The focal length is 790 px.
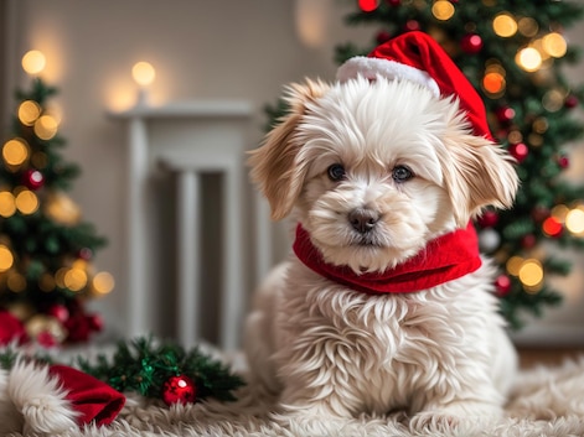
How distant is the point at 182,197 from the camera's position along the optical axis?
8.72 ft

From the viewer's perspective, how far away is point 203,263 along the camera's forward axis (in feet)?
9.47

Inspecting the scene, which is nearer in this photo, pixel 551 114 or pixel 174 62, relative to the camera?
pixel 551 114

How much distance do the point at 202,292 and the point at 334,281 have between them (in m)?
1.56

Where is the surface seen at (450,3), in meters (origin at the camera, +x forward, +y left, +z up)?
(2.15, -0.43, 0.58)

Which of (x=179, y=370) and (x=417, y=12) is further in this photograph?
(x=417, y=12)

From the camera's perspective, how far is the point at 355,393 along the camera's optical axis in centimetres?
139

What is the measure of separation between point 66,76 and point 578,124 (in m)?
1.76

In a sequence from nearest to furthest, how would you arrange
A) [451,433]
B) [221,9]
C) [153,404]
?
1. [451,433]
2. [153,404]
3. [221,9]

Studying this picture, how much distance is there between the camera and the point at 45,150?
2.48 metres

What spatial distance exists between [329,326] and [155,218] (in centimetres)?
152

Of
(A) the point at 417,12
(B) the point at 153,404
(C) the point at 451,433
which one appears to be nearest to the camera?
(C) the point at 451,433

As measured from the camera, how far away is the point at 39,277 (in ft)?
8.12

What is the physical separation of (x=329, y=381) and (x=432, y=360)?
0.59 ft

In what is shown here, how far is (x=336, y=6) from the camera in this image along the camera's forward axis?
278 cm

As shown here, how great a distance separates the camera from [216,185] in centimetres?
285

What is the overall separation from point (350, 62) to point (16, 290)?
1.52 meters

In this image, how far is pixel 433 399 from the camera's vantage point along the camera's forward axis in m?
1.39

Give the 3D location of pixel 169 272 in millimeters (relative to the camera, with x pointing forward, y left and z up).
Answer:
(2887, 450, -200)

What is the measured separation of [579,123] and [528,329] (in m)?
0.93

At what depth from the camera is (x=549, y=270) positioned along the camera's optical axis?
7.77 feet

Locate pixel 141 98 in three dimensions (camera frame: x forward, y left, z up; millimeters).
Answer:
(2707, 516, 414)
